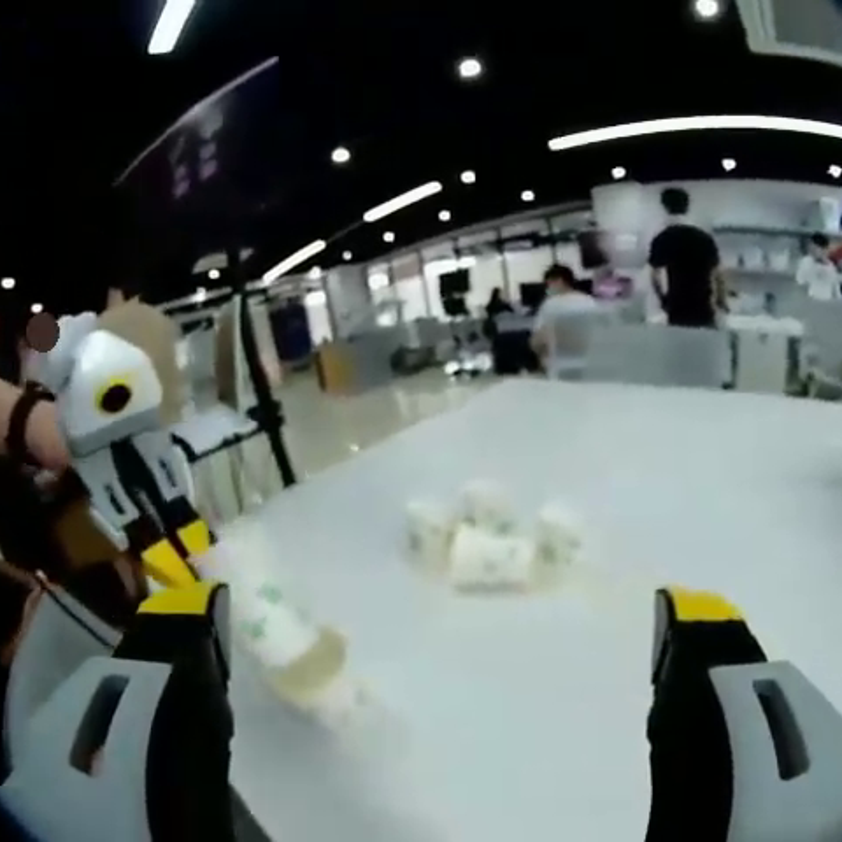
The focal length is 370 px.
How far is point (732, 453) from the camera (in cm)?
51.5
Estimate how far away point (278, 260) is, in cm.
514.0
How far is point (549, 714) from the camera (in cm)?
21.5
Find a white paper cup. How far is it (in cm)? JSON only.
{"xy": [486, 562], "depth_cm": 35.7}
